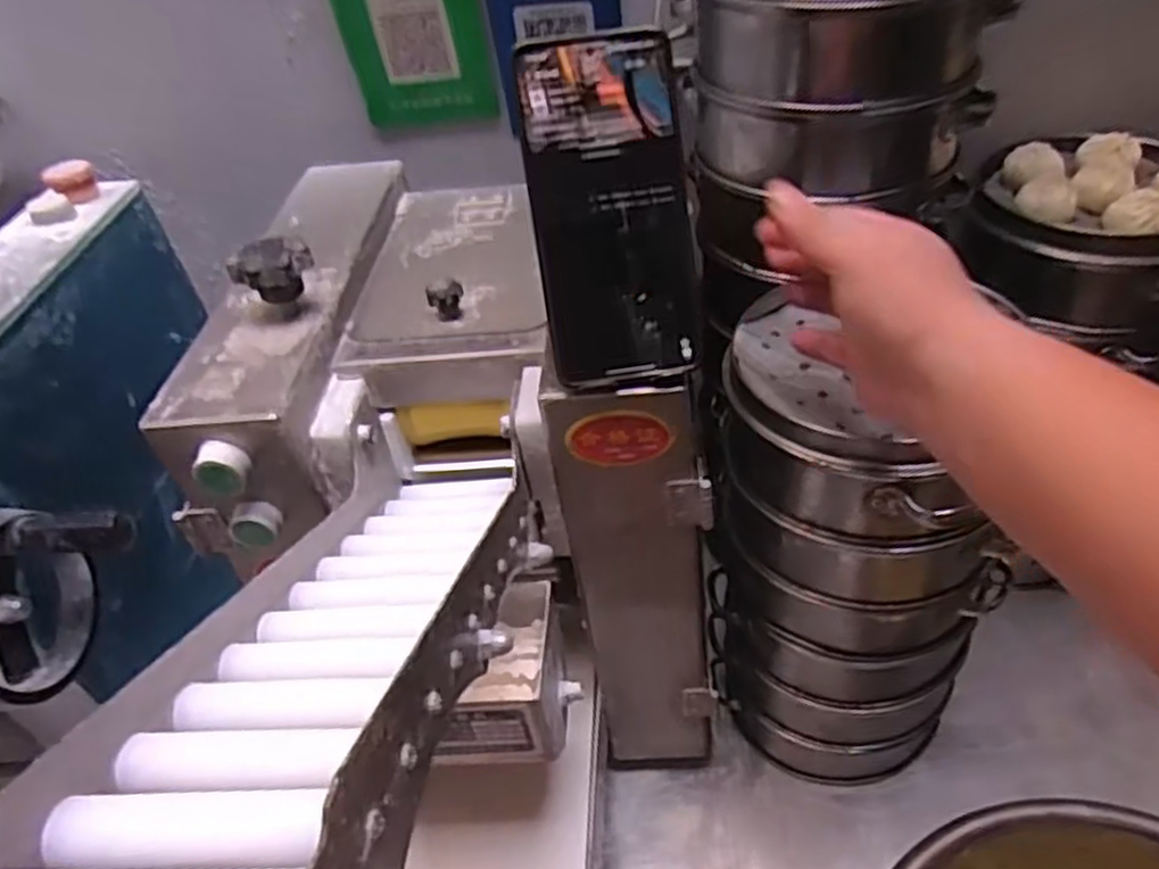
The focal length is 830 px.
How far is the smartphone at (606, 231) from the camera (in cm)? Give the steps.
Edge pixels: (590, 33), (634, 382)
Actual span across the line of sight ≈ 17.4 cm
Span in pixels = √((634 − 590)² + (382 − 33)²) = 352 px
Depth = focal length × actual span ÷ span in pixels = 830 × 17.4 ÷ 352 = 41.0 cm
